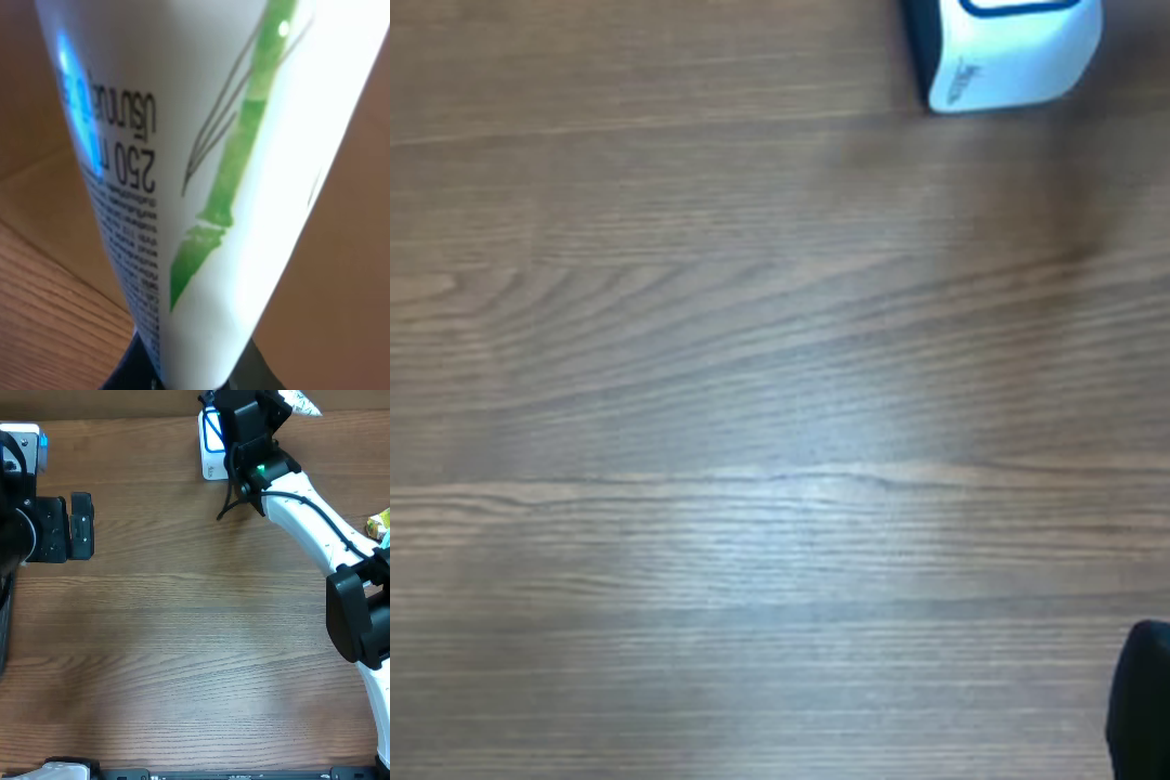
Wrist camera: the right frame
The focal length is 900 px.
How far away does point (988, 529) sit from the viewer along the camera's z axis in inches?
19.90

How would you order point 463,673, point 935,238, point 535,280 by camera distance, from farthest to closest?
point 935,238
point 535,280
point 463,673

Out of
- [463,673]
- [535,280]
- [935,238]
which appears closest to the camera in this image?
[463,673]

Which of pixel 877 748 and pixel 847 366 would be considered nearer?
pixel 877 748

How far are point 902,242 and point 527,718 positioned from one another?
1.098 ft

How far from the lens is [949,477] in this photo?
50.9 centimetres

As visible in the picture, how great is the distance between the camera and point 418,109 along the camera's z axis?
52.0 cm

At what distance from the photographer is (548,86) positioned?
53.4 cm

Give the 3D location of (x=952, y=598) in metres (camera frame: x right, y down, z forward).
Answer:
(0.087, 0.108, 0.495)

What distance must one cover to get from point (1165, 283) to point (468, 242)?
0.402m

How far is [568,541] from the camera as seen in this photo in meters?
0.475

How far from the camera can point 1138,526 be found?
516 mm

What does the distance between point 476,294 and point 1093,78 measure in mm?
395

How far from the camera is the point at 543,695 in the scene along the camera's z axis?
456 mm

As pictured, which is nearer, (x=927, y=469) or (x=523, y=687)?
(x=523, y=687)

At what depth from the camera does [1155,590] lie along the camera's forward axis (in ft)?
1.670

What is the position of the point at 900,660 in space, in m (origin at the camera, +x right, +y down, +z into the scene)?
(0.059, 0.138, 0.484)

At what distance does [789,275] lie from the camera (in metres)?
0.525

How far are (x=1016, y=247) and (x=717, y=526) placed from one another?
0.237 metres

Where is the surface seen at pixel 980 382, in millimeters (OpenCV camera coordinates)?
(108, -4, 524)

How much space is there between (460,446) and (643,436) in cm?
10.2

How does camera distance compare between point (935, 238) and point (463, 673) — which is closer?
point (463, 673)

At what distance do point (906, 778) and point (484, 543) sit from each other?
0.804 feet
